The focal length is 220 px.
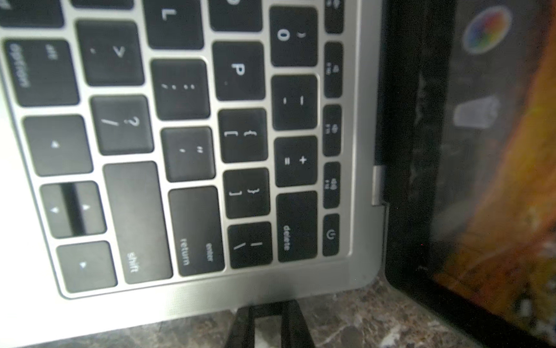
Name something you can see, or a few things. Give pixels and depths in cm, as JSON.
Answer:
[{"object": "wireless mouse receiver", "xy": [268, 307], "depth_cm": 8.2}]

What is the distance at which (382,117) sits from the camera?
0.08m

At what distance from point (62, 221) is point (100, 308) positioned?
30 millimetres

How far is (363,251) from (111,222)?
3.52 inches

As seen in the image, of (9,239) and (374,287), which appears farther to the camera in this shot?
(374,287)

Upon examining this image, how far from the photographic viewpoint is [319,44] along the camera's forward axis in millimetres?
72

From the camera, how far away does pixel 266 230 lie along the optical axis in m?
0.08

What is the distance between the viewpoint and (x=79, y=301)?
2.58 inches

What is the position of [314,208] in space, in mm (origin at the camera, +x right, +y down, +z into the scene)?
(13, 12, 79)

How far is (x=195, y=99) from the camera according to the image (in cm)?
6.5

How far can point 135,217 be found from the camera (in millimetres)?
66

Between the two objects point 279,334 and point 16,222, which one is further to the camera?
point 279,334

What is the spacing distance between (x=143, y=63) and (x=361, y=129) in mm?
71

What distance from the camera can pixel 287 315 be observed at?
0.08m

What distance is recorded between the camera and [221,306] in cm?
7.7

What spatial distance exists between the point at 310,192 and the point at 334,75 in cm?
3.7

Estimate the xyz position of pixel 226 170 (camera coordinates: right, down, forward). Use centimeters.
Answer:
(-1.7, -0.1, 7.0)
